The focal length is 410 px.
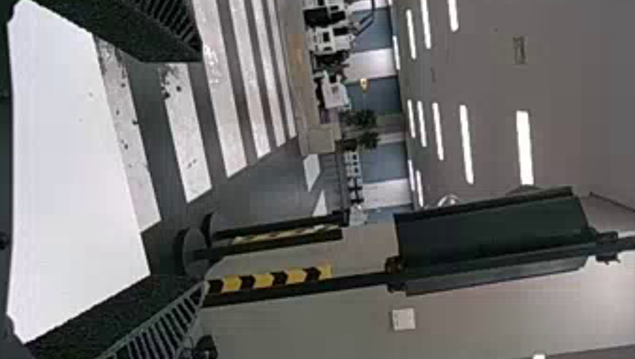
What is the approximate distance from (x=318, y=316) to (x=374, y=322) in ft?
1.073

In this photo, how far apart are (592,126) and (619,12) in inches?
31.14

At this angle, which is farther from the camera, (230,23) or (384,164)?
(384,164)

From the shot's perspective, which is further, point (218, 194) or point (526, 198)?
point (218, 194)

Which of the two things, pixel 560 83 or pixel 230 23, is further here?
pixel 230 23

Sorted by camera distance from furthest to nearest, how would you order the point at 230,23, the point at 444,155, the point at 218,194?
1. the point at 444,155
2. the point at 230,23
3. the point at 218,194

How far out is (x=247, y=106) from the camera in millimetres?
4003

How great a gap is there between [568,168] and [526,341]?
156.7cm

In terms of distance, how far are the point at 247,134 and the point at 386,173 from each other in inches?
408.51

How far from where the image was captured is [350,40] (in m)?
9.865

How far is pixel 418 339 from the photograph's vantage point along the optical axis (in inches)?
92.23

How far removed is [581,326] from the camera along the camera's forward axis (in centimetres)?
223.3

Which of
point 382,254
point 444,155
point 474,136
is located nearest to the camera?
point 382,254

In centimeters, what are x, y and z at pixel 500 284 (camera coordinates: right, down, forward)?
(104.6, 60.1, 225.2)

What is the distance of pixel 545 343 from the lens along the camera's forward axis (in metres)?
2.269

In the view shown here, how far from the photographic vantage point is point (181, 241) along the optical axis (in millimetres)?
2343

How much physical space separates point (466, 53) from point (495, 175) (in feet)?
6.136

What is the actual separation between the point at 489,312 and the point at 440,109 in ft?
20.736

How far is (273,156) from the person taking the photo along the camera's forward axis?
482.1 cm

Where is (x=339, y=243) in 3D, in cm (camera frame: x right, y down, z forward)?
(15.2, 42.7, 275.2)

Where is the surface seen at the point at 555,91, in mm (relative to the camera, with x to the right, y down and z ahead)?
(1961, -729, 3170)

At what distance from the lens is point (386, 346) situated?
2.371 metres

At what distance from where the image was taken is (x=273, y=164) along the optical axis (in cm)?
476.6
